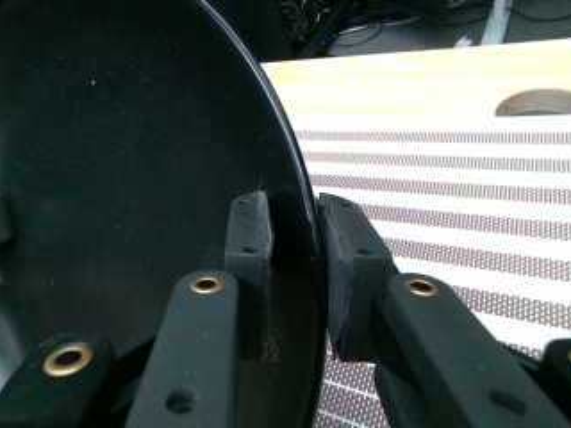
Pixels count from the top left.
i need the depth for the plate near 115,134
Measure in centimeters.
16.2

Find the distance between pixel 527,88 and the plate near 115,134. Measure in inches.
10.1

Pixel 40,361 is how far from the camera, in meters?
0.054

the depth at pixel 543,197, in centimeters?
20.4

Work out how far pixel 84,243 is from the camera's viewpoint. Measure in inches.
6.9

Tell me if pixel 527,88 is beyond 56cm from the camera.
No.

